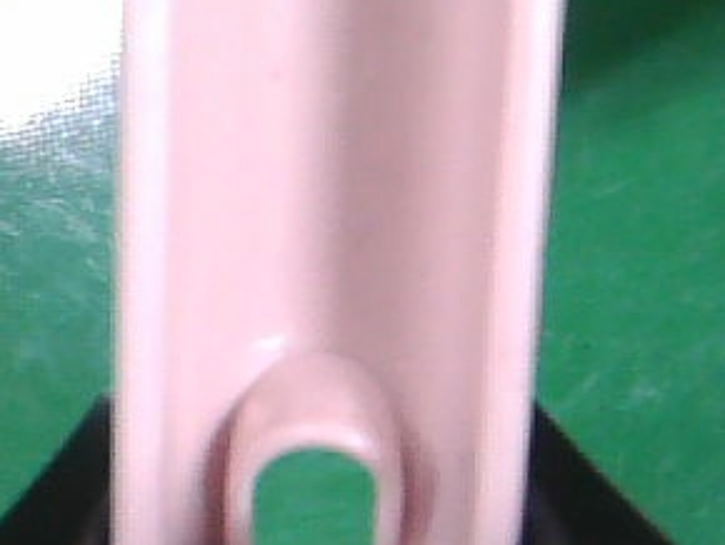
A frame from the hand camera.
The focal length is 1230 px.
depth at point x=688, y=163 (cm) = 17.9
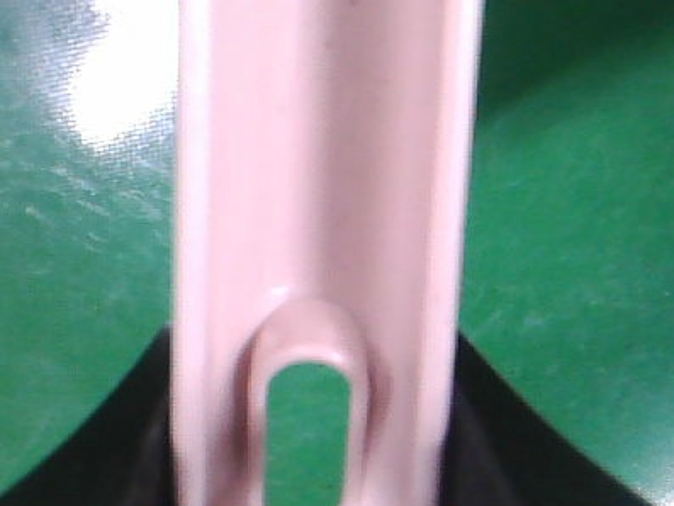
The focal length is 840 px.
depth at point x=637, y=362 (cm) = 20.7
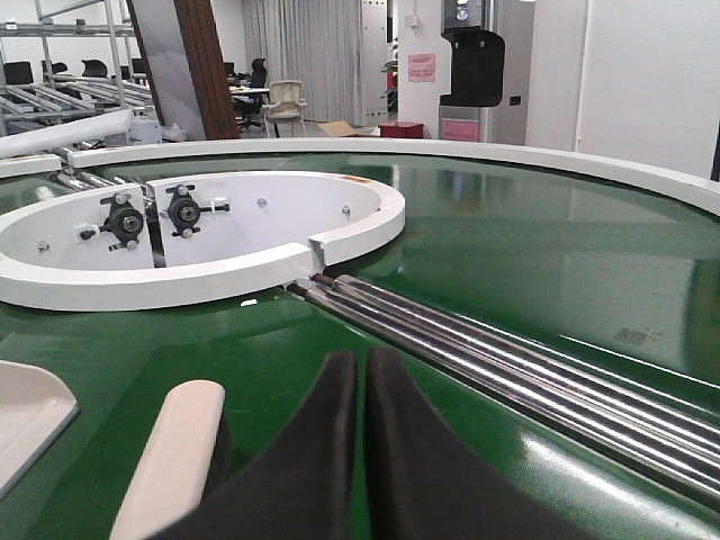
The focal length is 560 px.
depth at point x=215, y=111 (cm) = 207.3
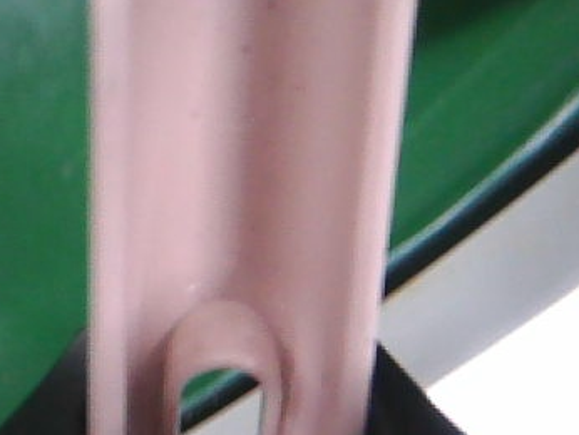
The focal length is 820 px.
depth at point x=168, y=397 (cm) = 9.6
